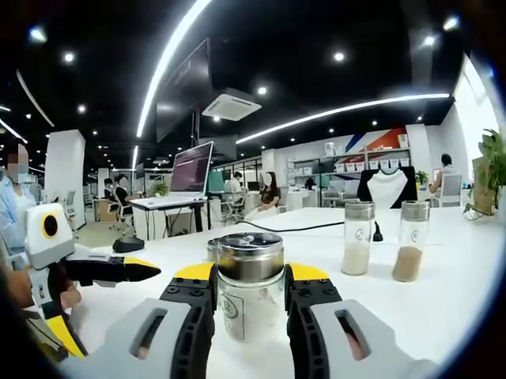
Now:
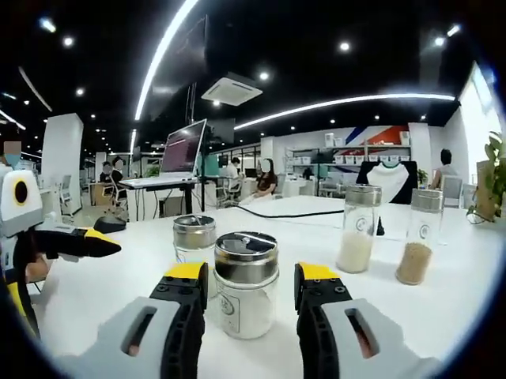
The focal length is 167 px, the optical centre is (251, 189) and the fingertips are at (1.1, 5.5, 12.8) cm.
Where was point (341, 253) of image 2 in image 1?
[343, 259]
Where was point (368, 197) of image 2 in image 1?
[363, 213]
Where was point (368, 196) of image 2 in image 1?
[364, 212]
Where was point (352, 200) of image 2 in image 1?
[350, 216]
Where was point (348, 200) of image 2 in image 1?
[347, 216]
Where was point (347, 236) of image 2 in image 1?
[348, 245]
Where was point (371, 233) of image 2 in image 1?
[369, 241]
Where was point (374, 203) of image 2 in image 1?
[369, 217]
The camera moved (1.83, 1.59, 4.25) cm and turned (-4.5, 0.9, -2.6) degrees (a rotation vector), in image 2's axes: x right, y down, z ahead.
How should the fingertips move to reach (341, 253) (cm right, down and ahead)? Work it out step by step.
Same point in image 1: (343, 259)
Lens distortion: too large to triangulate
Depth ~ 20.3 cm
Right of the camera ~ 12.9 cm
Down from the camera ~ 9.2 cm
From the fingertips = (right, down, depth) - fingertips = (12.9, 9.2, 20.3) - (1.1, 5.5, 12.8) = (11.8, 3.7, 7.5) cm
Would closing now pinch that exact spot? no
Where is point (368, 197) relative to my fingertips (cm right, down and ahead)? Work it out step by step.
Same point in image 1: (363, 213)
Lens distortion: too large to triangulate
Depth ~ 17.0 cm
Right of the camera ~ 14.4 cm
Down from the camera ~ 1.0 cm
From the fingertips = (right, down, depth) - fingertips = (14.4, 1.0, 17.0) - (1.1, 5.5, 12.8) = (13.3, -4.5, 4.2) cm
Would closing now pinch that exact spot? no
